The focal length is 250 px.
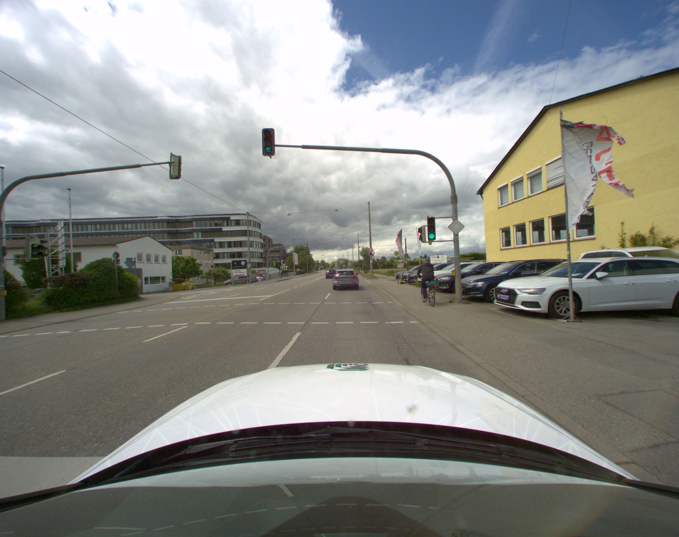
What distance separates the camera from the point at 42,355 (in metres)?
5.02

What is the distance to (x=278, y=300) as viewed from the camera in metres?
12.9

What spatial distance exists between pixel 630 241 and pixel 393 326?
13.1 metres

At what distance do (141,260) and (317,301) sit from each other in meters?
37.8

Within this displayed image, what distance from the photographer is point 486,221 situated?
73.8 ft

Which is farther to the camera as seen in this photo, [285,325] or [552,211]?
[552,211]

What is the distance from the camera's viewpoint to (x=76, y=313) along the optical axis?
38.6ft

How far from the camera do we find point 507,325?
18.9 feet

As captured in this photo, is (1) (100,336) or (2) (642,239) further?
(2) (642,239)

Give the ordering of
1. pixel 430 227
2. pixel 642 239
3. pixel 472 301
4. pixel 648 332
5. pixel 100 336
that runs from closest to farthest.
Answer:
pixel 648 332
pixel 100 336
pixel 430 227
pixel 472 301
pixel 642 239

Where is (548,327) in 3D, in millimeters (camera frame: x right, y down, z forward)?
(4282, 1251, 5314)

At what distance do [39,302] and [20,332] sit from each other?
17.0 feet

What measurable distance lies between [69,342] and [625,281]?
13.3 metres

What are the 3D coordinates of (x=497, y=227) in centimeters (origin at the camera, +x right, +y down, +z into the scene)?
(1266, -324, 2098)

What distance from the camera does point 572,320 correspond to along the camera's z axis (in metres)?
5.87

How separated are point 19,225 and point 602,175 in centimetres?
13007

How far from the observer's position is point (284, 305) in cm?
1096

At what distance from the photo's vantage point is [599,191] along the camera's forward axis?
12970 millimetres

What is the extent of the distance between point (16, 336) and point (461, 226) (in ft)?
47.6

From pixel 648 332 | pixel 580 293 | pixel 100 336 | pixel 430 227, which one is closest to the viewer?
pixel 648 332

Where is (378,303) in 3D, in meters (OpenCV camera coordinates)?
(1.50, 1.57, 11.05)

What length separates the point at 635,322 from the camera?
5.62 meters

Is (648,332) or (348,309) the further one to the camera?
(348,309)
